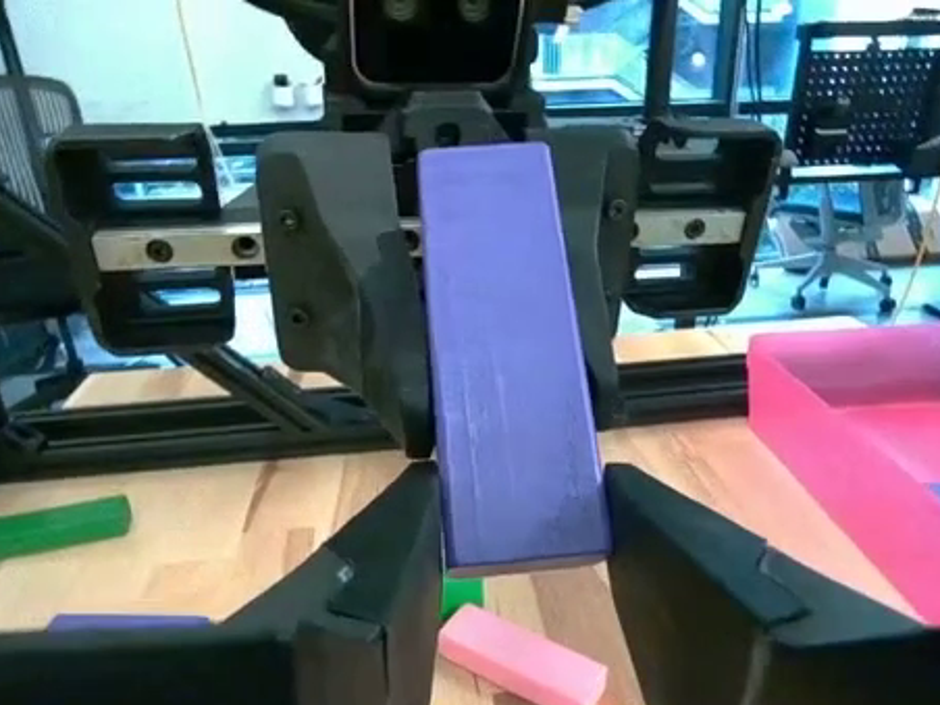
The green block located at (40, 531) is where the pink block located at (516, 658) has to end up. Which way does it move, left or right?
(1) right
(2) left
(2)
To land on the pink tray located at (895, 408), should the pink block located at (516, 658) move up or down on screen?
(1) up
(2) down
(1)
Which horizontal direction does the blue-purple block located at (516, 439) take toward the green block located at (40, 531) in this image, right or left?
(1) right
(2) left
(2)
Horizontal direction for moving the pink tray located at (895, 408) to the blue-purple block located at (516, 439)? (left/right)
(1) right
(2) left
(2)
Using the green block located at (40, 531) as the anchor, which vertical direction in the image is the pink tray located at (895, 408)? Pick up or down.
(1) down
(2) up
(2)
